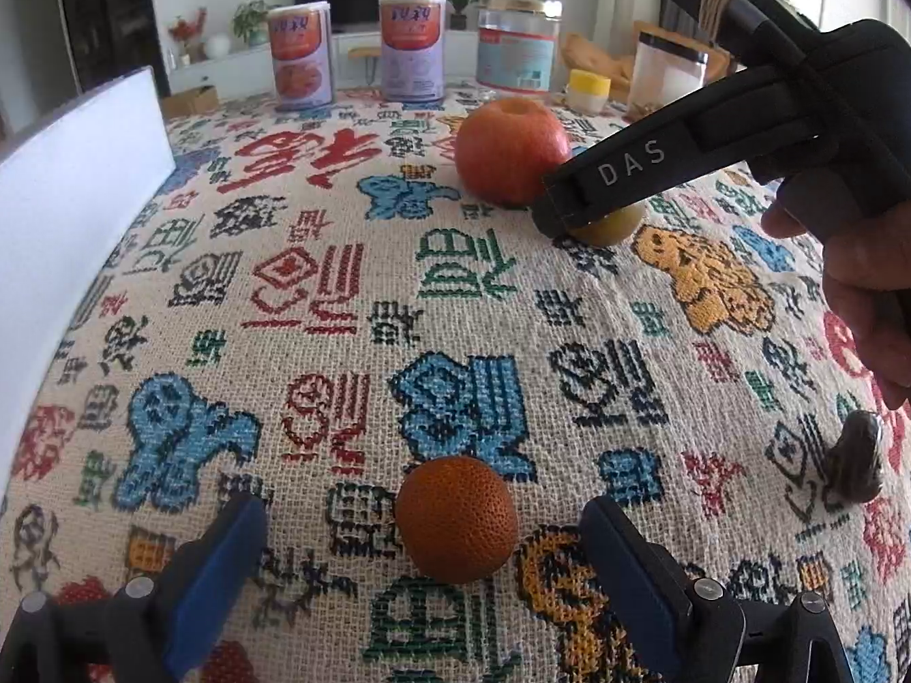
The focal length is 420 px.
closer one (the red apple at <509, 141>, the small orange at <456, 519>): the small orange
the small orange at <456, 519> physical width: 2.7 centimetres
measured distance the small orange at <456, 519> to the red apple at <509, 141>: 18.0 centimetres
